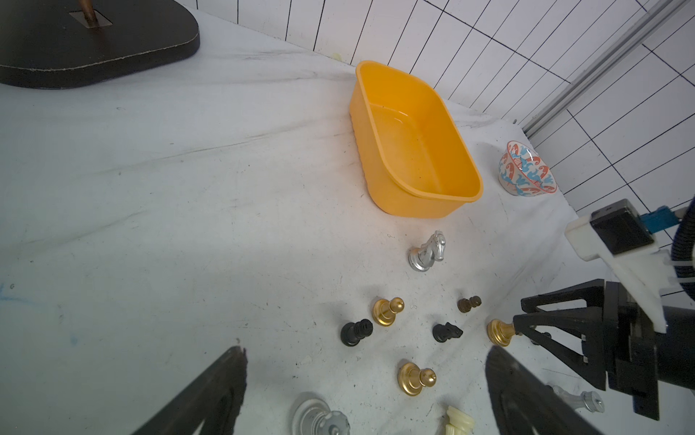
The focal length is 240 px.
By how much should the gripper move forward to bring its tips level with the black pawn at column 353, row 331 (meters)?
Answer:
0.083
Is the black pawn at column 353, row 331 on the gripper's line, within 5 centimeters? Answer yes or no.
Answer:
No
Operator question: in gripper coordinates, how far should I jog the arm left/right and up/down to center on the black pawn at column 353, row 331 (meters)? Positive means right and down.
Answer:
[-0.005, 0.087]
